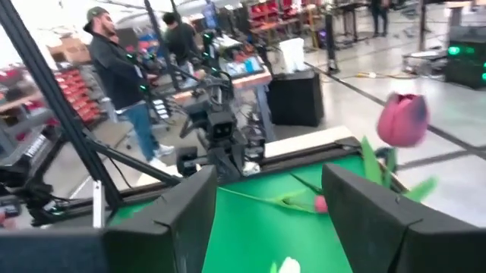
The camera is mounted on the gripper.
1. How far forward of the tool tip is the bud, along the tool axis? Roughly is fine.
~4 inches
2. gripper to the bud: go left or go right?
right
